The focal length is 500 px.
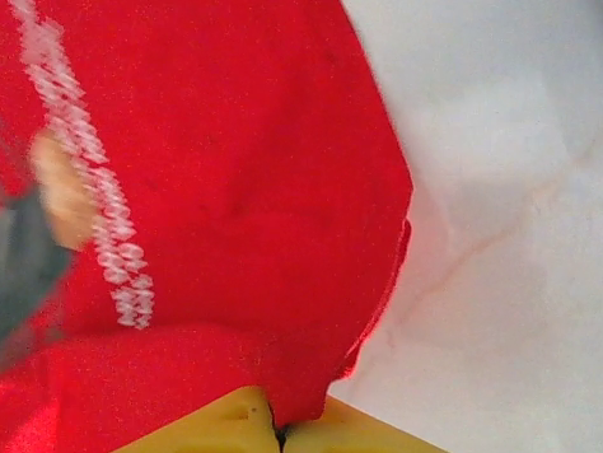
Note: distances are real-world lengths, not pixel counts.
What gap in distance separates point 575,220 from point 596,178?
16 mm

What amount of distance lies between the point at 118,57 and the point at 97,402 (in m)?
0.17

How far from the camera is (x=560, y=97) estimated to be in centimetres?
18.3

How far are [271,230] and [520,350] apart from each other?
10.9 cm

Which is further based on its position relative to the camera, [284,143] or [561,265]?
[284,143]

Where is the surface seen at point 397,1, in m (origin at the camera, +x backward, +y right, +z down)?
(-0.200, 0.038, -0.089)

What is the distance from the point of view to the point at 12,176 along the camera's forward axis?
0.26 metres

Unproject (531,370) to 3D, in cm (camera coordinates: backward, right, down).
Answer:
(-18.8, 8.5, 5.4)

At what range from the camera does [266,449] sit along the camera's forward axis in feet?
0.22

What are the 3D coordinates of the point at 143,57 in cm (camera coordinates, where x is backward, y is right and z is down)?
(-23.5, -7.5, -8.0)

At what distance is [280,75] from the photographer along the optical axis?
0.21 meters

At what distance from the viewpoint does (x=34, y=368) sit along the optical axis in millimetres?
256

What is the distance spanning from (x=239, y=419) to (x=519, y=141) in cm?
15.5

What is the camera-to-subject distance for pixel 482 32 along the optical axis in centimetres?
19.0

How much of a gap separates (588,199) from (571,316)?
0.139ft

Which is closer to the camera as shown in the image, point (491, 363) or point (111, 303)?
point (491, 363)

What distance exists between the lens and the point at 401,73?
200 mm

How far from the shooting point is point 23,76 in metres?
0.26

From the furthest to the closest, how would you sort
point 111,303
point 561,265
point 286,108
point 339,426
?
point 111,303 → point 286,108 → point 561,265 → point 339,426

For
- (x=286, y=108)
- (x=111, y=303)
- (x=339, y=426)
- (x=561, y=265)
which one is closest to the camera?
(x=339, y=426)

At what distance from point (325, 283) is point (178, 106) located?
105 mm

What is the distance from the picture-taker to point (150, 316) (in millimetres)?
236

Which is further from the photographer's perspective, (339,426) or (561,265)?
(561,265)
